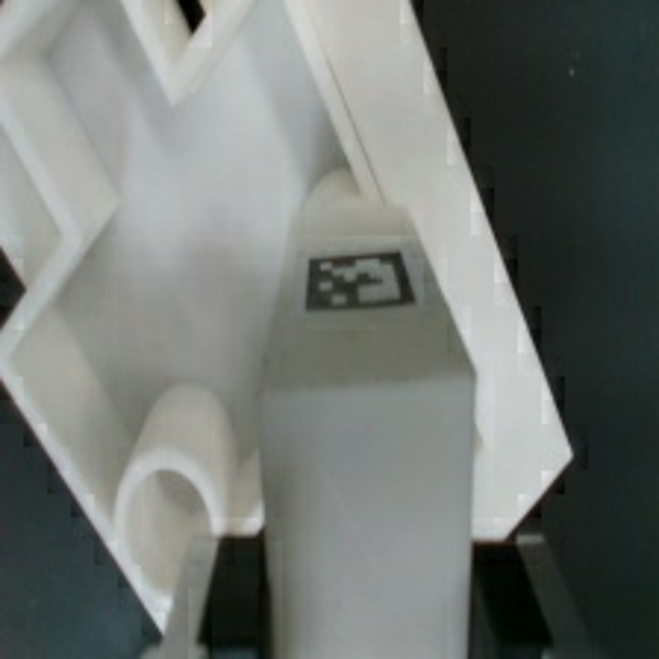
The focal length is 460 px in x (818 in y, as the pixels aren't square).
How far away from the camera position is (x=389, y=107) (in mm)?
117

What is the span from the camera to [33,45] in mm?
128

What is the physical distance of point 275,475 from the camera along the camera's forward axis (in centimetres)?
6.3

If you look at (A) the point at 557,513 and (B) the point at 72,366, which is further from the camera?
(A) the point at 557,513

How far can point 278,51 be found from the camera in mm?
140

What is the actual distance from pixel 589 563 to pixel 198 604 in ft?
0.55

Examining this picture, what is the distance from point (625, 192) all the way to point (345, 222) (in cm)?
10.5

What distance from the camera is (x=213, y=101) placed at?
14.2cm

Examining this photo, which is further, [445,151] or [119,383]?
[119,383]

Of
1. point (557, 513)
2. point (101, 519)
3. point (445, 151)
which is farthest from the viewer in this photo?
point (557, 513)

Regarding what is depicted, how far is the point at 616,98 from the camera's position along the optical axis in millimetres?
147

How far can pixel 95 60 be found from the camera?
5.47 inches

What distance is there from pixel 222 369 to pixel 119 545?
4.4 cm

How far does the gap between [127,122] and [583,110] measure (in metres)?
0.14

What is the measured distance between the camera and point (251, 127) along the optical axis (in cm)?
14.4

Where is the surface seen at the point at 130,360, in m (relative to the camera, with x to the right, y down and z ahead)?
(-0.069, 0.007, 0.158)

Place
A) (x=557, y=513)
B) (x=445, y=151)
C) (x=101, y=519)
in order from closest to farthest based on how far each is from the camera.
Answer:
1. (x=445, y=151)
2. (x=101, y=519)
3. (x=557, y=513)

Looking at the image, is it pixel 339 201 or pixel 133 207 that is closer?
pixel 339 201

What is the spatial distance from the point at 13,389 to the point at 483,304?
5.27 inches

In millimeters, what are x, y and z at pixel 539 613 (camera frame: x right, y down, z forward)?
(32, 25, 72)

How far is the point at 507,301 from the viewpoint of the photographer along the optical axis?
129 mm

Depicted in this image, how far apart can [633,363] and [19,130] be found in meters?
0.20

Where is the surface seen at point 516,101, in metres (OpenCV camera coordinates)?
(0.057, -0.039, 0.146)
